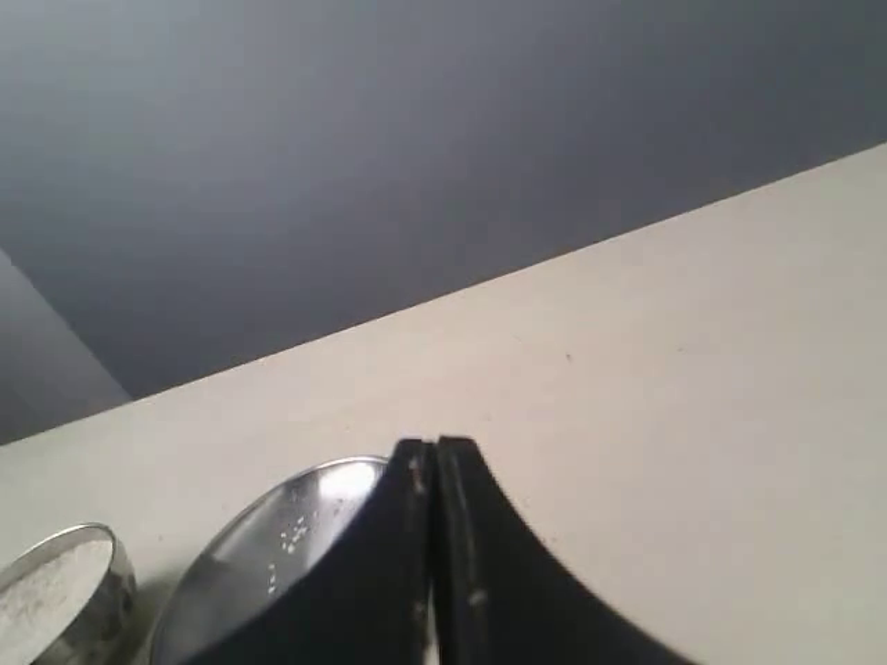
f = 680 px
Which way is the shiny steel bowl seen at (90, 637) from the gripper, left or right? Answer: Looks like left.
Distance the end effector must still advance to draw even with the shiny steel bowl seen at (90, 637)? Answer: 22.7 cm more.
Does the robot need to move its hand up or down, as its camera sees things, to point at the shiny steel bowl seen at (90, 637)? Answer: Needs to go down.
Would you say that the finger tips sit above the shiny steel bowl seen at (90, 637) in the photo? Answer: Yes.
